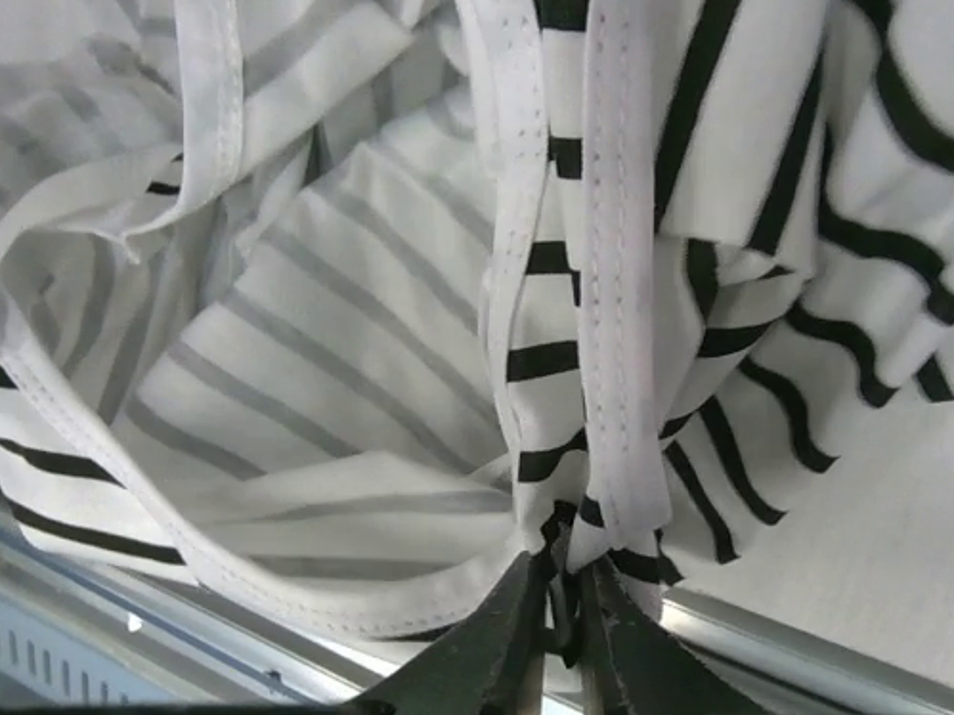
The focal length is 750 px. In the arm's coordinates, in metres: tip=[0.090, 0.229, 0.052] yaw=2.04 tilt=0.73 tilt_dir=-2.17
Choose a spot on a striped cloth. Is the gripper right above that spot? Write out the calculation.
Striped cloth: pixel (295, 281)
Where the gripper would land: (562, 566)
Error right in the picture ~ -0.086 m
Error up in the picture ~ 0.055 m
Picture right, in the arm's axes = (cos(yaw), sin(yaw)) = (cos(2.04), sin(2.04)) = (-0.452, 0.892)
Picture up, in the arm's axes = (-sin(yaw), cos(yaw)) = (-0.892, -0.452)
Move = error right * picture right + error up * picture up = -0.086 * (-0.452, 0.892) + 0.055 * (-0.892, -0.452) = (-0.010, -0.102) m
New position = tip + move = (0.090, 0.229) + (-0.010, -0.102) = (0.080, 0.127) m
Distance to move = sqrt((-0.010)**2 + (-0.102)**2) = 0.102 m
Lined up (within 0.02 m)? 0.102 >= 0.02, so no
